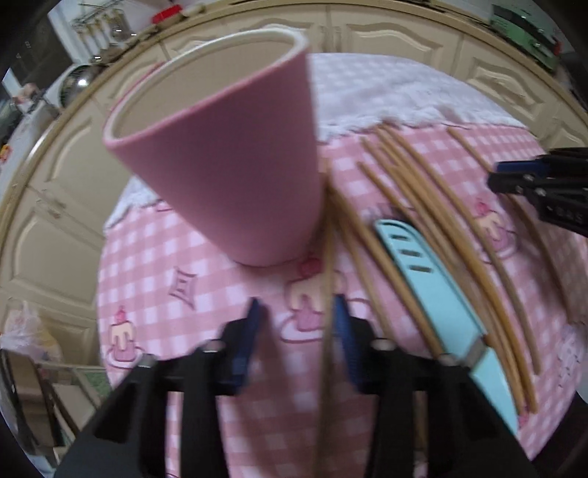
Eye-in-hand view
Give the depth of the light-blue knife @ (430, 290) relative to the camera.
a: 6.3 cm
b: 3.6 cm
c: 10.8 cm
c

Say whether point (250, 410) is located less than 5 cm from the camera that shot this.
a: Yes
b: No
b

How far away from the viewer does the pink cup @ (228, 161) sit?
a: 1.6 cm
b: 0.8 cm
c: 5.8 cm
d: 3.0 cm
c

What is the depth value of point (456, 109)?
a: 16.3 cm
b: 1.8 cm
c: 7.8 cm
d: 3.7 cm
a

Camera-wise, point (456, 131) or point (133, 338), which is closer?
a: point (133, 338)
b: point (456, 131)
a

Check whether the distance from the camera to point (370, 112) is below 30 cm.
a: No
b: Yes
b

I need to know which is nearer the camera, point (346, 314) or point (405, 220).
a: point (346, 314)
b: point (405, 220)
a

